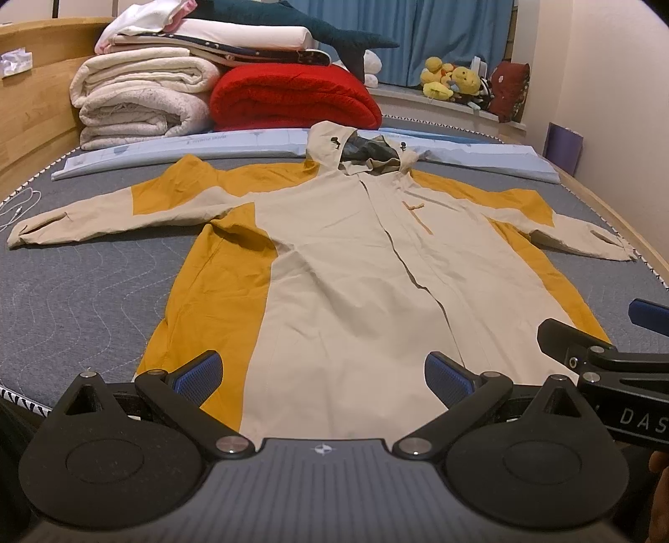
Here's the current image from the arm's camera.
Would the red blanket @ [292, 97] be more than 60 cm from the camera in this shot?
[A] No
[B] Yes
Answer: B
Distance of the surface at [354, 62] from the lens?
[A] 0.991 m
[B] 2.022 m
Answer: A
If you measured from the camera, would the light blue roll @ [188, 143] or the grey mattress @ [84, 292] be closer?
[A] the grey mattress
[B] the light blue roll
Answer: A
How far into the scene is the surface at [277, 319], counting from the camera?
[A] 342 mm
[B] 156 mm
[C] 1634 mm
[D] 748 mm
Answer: A
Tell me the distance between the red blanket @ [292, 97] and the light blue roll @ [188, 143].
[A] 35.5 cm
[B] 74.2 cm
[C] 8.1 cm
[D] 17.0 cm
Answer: A
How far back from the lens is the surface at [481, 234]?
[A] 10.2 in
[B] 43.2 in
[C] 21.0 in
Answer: C
